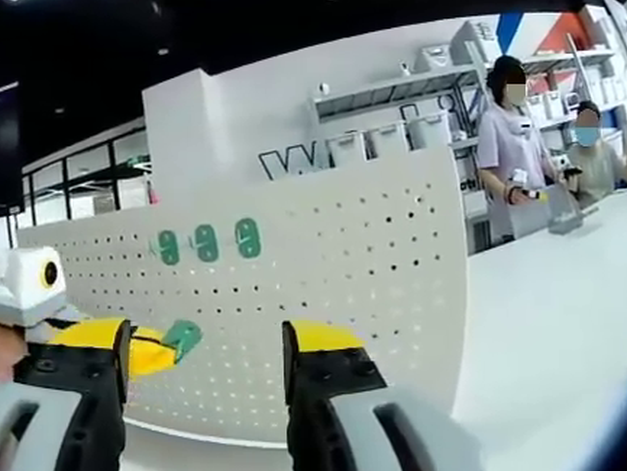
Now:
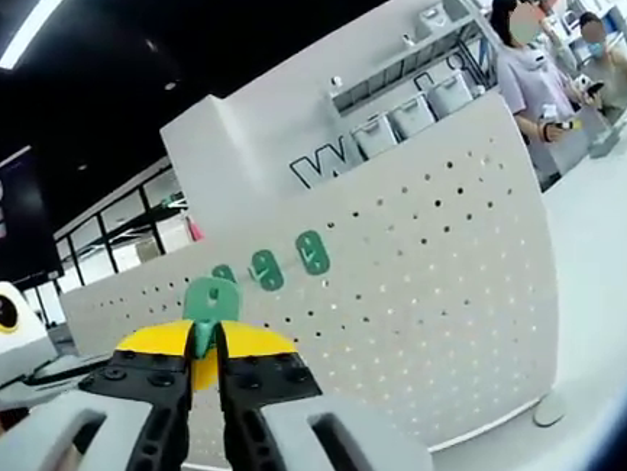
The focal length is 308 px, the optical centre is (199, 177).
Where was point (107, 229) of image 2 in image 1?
[70, 176]
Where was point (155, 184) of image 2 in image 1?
[125, 143]
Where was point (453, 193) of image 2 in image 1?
[383, 220]
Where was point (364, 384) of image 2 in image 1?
[271, 365]
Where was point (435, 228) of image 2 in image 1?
[359, 245]
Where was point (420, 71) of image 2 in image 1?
[409, 101]
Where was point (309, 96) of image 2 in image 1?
[294, 95]
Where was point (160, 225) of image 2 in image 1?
[120, 183]
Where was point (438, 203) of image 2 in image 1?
[366, 225]
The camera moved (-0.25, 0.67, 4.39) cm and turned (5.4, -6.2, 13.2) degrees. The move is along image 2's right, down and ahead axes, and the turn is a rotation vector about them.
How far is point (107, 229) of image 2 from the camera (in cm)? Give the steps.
Same point in image 1: (70, 176)
Lens distortion: too large to triangulate
Depth by eye: about 472.8 cm
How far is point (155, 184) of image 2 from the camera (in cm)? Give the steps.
Same point in image 1: (125, 143)
Lens distortion: small
Corrected for the turn = (125, 143) rotated by (-5.4, 6.2, -13.2) degrees = (157, 186)
Parallax in x = 157 - 155 = 2 px, too small to triangulate
Depth by eye: about 421.3 cm
